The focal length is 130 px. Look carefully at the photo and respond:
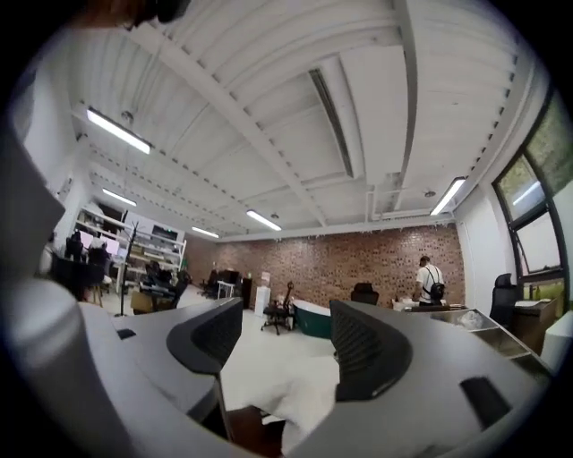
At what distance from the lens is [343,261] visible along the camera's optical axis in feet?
11.55

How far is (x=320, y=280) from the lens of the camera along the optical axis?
12.042 feet

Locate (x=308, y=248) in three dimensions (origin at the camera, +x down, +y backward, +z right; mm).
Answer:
(583, -4146, 647)

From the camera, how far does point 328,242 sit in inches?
153.22

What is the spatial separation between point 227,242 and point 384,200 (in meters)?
6.28

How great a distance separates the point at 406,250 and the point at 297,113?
3795 millimetres

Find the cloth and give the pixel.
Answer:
(301, 394)

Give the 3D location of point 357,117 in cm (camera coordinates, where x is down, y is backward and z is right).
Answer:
(-105.5, -96.7, 65.8)

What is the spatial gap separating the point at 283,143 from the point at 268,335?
13.341ft

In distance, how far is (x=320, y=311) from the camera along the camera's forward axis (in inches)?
115.94

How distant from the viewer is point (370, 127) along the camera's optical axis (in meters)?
1.02

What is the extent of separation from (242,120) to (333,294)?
13.577ft

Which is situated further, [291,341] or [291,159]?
[291,341]

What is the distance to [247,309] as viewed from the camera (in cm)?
432.7

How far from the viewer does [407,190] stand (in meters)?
2.20

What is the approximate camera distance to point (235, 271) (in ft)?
16.32

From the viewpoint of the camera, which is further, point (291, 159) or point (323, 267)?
point (323, 267)
